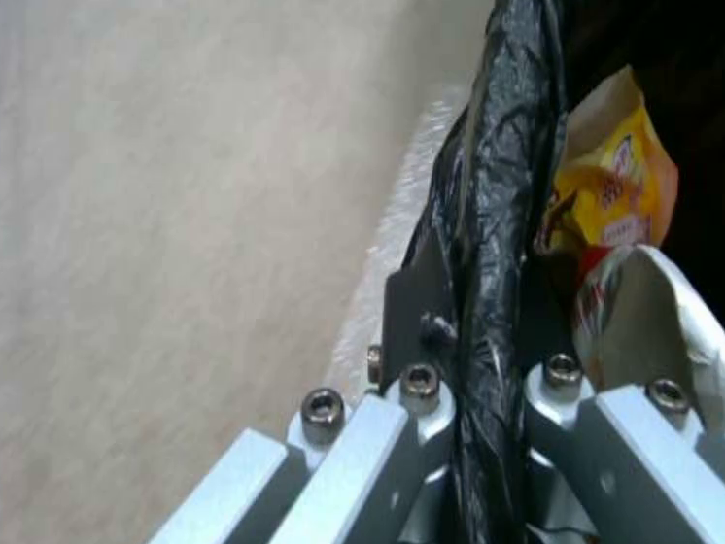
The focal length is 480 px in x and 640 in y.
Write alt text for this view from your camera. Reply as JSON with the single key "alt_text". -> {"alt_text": "A robot gripper holding the edge of a black plastic bag, with a yellow wrapper and other items to the right and a pale beige surface to the left."}
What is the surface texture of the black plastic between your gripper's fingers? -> Shiny and wrinkled
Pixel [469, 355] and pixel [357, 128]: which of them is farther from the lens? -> pixel [357, 128]
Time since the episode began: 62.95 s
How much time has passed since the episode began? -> 62.95 s
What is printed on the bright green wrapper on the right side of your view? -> The wrapper is yellow, not green; its print is too blurry to read.
